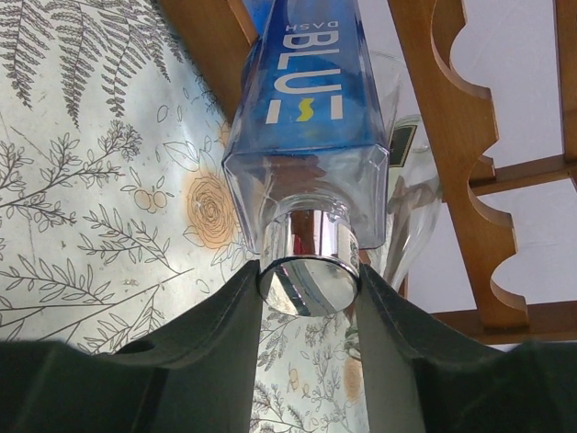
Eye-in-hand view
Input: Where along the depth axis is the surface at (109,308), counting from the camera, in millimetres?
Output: 161 mm.
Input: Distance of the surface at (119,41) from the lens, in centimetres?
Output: 19.2 cm.
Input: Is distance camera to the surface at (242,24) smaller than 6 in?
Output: No.
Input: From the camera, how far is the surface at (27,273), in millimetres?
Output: 137 mm.
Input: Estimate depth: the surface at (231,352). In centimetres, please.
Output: 9.0 cm.
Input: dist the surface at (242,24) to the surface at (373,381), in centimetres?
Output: 18.9 cm.
